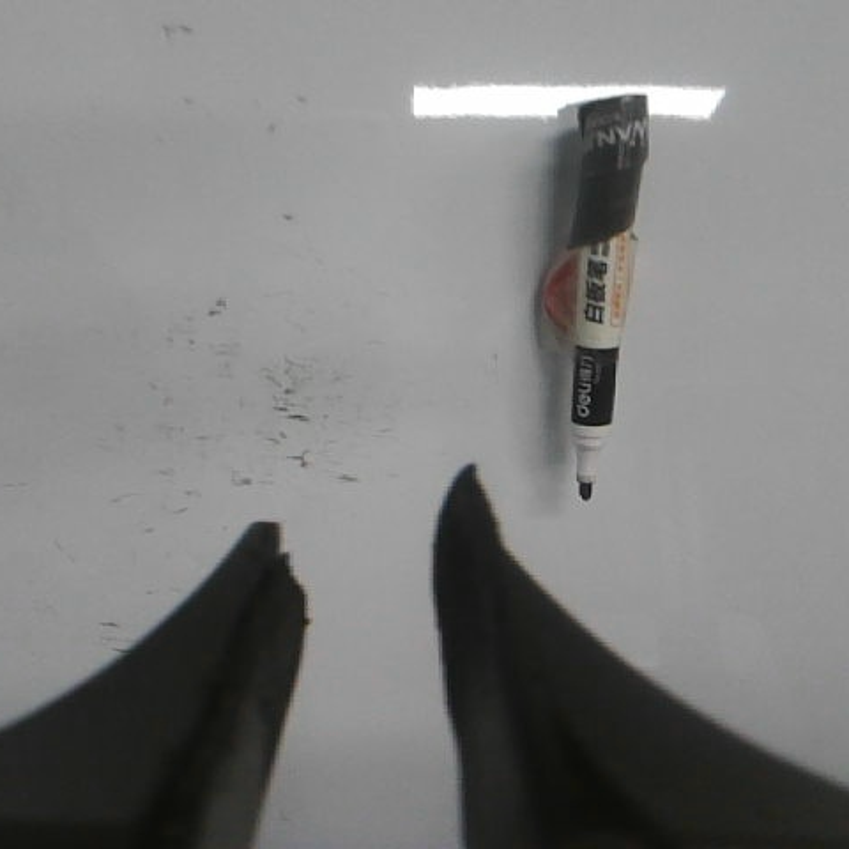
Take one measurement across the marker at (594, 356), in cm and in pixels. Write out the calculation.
Actual span ≈ 13.6 cm
Edges: (584, 499), (615, 97)
Span in pixels = √((615 − 584)² + (499 − 97)²) = 403 px
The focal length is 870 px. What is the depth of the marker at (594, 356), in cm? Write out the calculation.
Depth = focal length × actual span ÷ span in pixels = 870 × 13.6 ÷ 403 = 29.4 cm
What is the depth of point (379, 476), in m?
0.326
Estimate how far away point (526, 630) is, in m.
0.091
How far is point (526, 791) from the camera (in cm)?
7.5
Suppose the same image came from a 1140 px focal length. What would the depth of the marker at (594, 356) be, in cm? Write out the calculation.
Depth = focal length × actual span ÷ span in pixels = 1140 × 13.6 ÷ 403 = 38.5 cm
